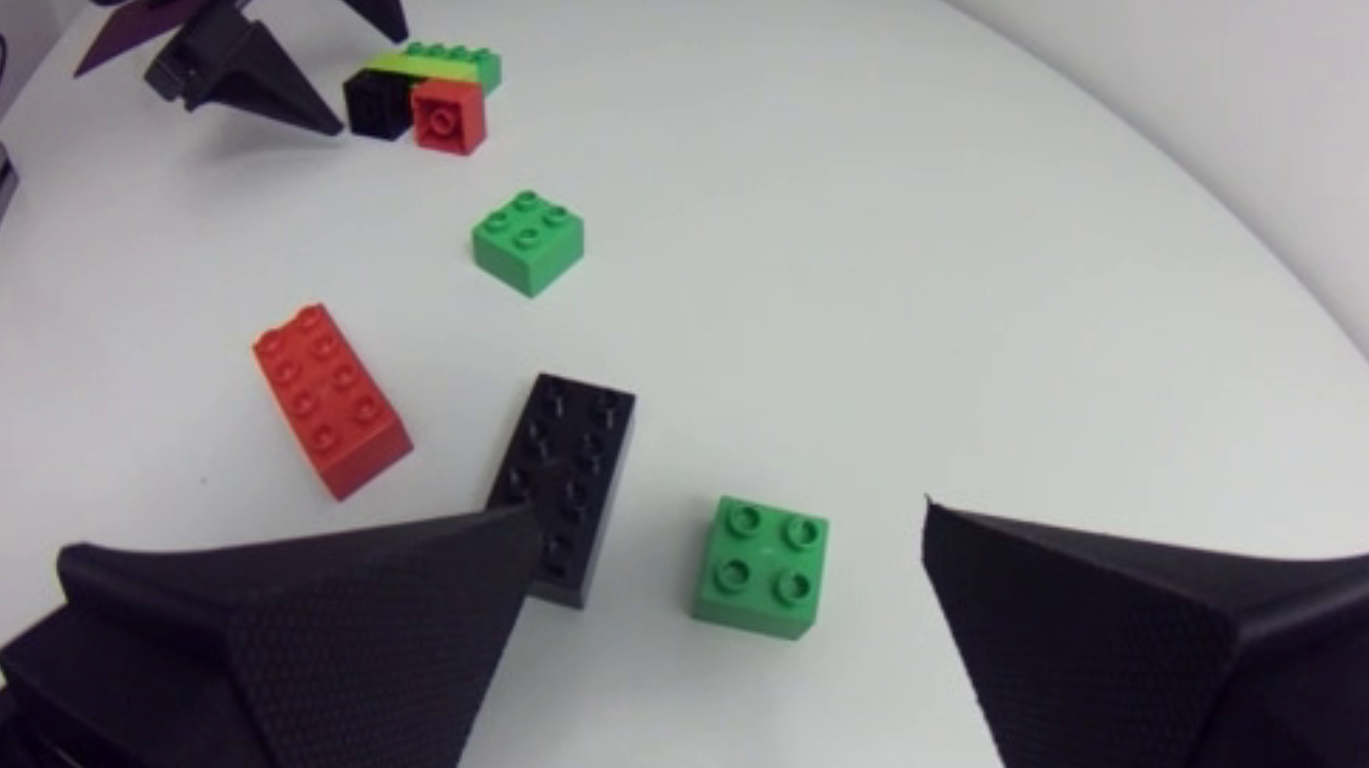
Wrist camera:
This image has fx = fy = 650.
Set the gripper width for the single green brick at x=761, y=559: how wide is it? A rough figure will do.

0.03m

